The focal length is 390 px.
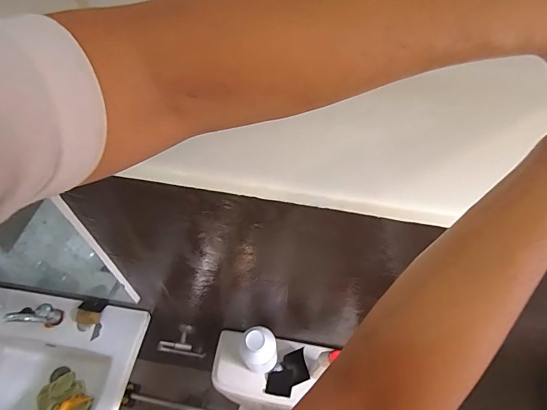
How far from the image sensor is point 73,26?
0.183 metres

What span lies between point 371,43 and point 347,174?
334mm

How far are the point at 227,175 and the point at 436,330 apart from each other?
1.273 feet

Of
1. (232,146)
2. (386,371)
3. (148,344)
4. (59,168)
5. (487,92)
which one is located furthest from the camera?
(148,344)

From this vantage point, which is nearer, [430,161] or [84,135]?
[84,135]

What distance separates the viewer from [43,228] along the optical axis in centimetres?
119.3

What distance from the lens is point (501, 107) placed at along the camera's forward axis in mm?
389

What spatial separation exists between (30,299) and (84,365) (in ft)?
0.807

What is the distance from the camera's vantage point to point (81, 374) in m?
1.165

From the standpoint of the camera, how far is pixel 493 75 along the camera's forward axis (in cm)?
37.0

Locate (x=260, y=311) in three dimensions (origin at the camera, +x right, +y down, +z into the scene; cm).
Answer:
(-3.4, 29.0, 106.8)

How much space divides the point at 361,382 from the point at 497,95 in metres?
0.314

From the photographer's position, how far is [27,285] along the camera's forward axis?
1.095 metres

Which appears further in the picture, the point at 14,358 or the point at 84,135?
the point at 14,358

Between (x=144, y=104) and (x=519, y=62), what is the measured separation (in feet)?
1.132

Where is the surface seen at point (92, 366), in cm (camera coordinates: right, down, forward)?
(-53.2, 47.8, 118.3)

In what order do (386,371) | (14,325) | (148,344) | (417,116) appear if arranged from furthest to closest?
1. (148,344)
2. (14,325)
3. (417,116)
4. (386,371)

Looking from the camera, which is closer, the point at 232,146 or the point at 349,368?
the point at 349,368

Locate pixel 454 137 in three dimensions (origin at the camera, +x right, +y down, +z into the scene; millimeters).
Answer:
(206, -77, 434)

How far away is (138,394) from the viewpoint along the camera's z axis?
1.584 meters

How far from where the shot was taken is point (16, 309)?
42.86 inches

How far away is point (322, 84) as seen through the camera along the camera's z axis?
204mm
